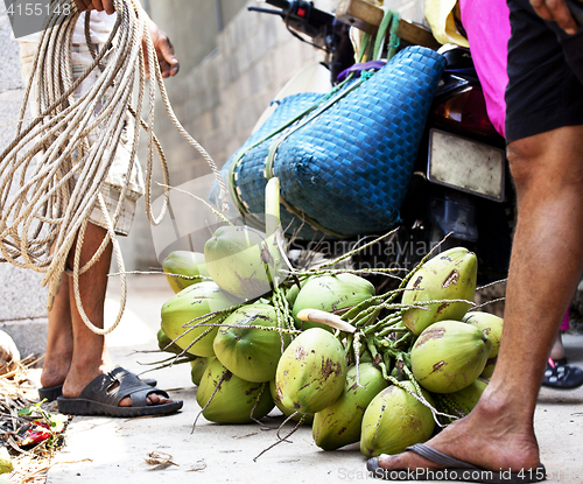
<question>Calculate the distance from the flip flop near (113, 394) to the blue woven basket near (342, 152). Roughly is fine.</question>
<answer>0.6 m.</answer>
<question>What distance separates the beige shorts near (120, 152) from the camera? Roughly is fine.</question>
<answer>1.8 m.</answer>
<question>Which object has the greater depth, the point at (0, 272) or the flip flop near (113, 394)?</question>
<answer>The point at (0, 272).</answer>
